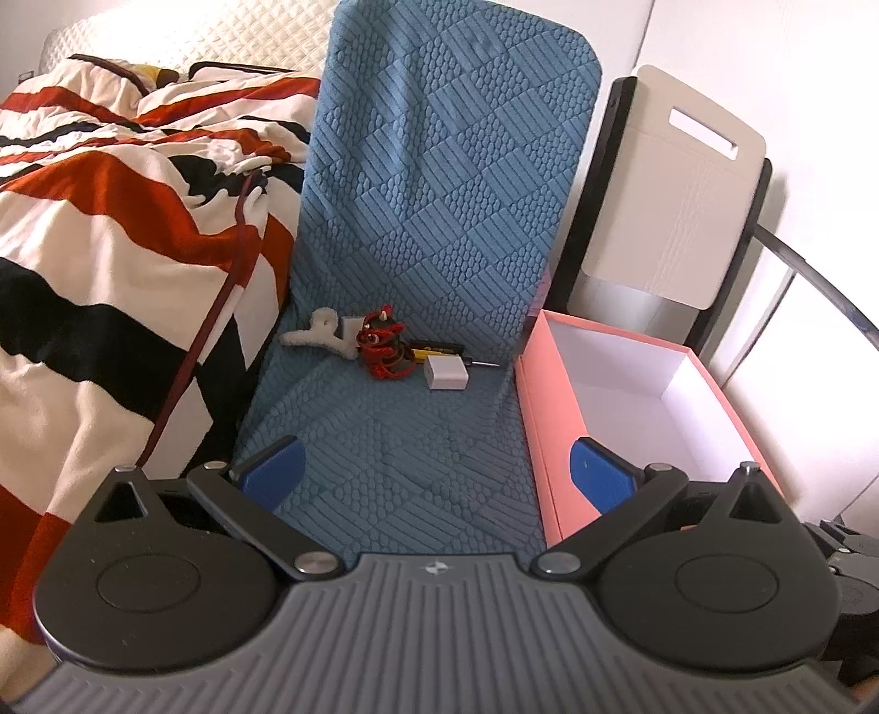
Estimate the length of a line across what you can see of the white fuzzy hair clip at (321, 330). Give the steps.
Real size ≈ 5.8 cm
Endpoints: (318, 347), (327, 307)
Apparent size = sqrt((327 - 318)^2 + (347 - 307)^2) = 41 px
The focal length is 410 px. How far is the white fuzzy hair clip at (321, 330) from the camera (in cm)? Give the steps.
Depth = focal length * real size / apparent size = 410 * 5.8 / 41 = 58.0 cm
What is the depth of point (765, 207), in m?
0.571
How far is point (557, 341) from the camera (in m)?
0.614
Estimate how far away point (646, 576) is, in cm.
5.1
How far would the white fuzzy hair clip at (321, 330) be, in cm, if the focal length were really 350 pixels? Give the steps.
Depth = focal length * real size / apparent size = 350 * 5.8 / 41 = 49.5 cm
